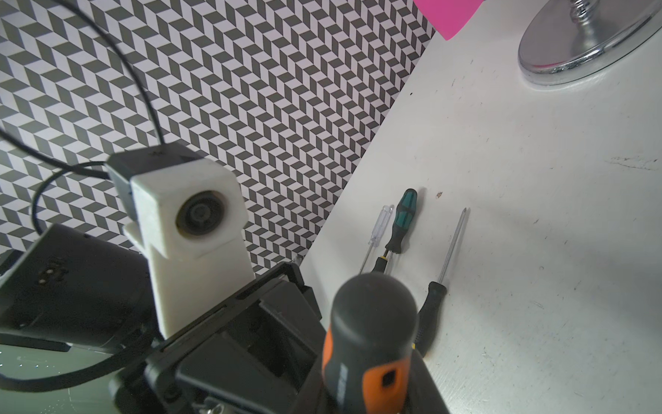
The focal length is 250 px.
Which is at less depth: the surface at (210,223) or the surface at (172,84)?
the surface at (210,223)
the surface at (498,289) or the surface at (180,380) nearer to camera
the surface at (180,380)
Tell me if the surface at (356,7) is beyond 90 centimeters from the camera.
nope
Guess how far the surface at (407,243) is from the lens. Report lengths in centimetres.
35.1 centimeters
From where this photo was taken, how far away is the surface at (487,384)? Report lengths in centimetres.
20.2 centimeters
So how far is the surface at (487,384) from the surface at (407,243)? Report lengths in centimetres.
17.8 centimeters
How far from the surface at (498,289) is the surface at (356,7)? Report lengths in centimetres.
59.4 centimeters
